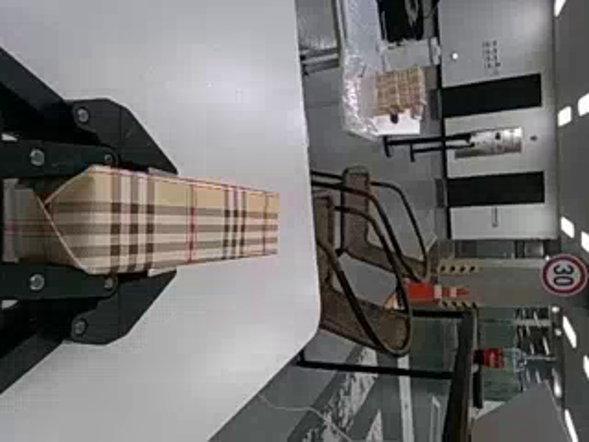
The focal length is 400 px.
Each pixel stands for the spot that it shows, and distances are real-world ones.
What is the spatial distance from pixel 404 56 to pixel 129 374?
1.412m

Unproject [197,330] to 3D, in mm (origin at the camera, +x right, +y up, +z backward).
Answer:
(-77, -88, -332)

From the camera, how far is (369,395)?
11.505 ft

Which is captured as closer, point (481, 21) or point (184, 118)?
point (184, 118)

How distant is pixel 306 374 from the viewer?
7.957ft

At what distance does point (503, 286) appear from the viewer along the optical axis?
706.8cm

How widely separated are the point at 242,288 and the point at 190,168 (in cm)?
12.6

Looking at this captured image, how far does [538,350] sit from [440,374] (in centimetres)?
961.5

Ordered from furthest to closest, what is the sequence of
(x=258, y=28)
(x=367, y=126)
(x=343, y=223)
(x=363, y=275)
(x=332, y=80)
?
1. (x=363, y=275)
2. (x=332, y=80)
3. (x=343, y=223)
4. (x=367, y=126)
5. (x=258, y=28)

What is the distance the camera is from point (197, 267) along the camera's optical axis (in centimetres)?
33.5

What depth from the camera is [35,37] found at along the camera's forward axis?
223 mm

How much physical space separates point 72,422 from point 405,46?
1458mm

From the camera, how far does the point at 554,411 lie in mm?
873

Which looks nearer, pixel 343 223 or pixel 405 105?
pixel 405 105

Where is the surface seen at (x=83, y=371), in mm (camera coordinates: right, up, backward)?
(-122, -88, -247)

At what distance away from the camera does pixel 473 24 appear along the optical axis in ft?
30.090

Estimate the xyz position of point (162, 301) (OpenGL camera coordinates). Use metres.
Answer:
(-0.094, -0.058, -0.302)

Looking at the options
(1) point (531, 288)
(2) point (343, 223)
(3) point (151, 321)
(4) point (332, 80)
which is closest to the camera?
(3) point (151, 321)

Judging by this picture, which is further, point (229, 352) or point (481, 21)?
point (481, 21)

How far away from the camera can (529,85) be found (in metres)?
8.702

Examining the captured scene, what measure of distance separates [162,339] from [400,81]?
41.45 inches

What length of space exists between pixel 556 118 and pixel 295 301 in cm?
1029.1

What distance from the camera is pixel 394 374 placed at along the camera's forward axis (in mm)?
1990
